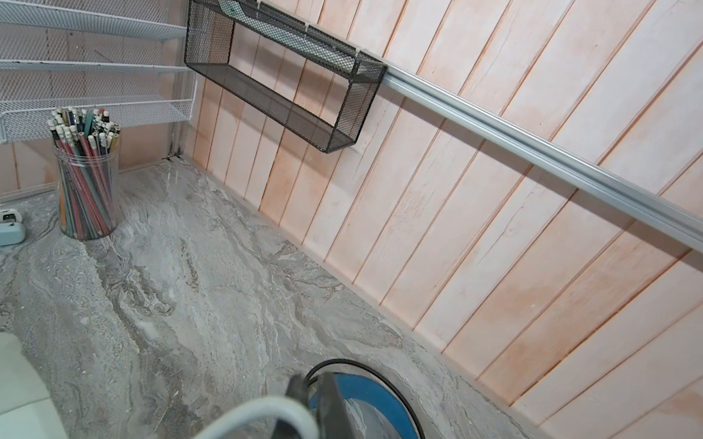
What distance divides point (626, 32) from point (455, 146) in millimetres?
230

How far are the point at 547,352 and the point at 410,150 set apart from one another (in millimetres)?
390

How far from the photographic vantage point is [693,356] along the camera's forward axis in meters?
0.522

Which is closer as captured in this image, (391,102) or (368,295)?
(391,102)

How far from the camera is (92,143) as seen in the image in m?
0.410

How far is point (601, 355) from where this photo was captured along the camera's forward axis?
569mm

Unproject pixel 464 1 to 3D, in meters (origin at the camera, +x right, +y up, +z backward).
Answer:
(0.162, 0.302, -0.492)

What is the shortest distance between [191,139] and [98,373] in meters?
0.577

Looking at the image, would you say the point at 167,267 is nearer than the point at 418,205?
Yes

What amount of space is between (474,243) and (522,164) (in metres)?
0.143

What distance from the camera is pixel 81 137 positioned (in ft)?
1.307

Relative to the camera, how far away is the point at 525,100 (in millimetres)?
502

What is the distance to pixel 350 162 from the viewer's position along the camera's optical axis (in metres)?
0.641

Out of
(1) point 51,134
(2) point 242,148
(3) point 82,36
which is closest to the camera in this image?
(1) point 51,134

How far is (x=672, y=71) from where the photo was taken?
43.8cm

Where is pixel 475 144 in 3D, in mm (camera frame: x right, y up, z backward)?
(193, 115, -548)

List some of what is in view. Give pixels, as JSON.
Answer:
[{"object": "white cable", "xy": [255, 408]}]

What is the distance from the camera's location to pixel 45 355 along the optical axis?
0.354 metres
